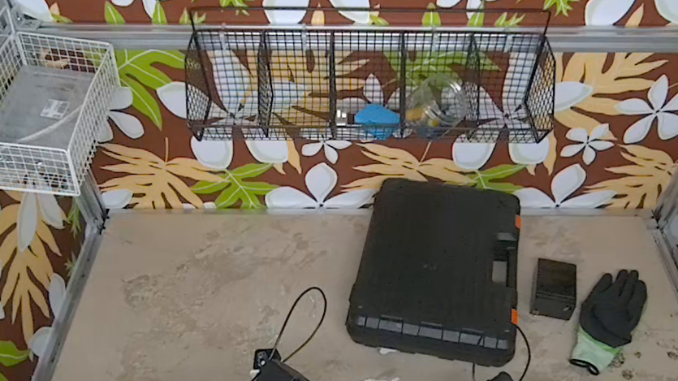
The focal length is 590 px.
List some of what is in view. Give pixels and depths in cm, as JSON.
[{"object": "black plastic tool case", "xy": [436, 274], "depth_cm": 103.0}, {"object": "white wire basket", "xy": [29, 111], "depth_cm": 86.7}, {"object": "blue object in basket", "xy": [377, 119], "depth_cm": 96.2}, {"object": "black wire basket", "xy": [300, 75], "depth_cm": 97.7}, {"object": "black work glove", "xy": [609, 313], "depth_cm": 105.5}, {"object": "small black box", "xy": [555, 297], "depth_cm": 104.7}]
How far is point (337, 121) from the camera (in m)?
0.96
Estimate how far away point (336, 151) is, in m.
1.15
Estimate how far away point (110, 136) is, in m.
1.13
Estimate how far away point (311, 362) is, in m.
1.00
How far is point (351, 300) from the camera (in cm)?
101.7
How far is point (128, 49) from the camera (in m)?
0.99
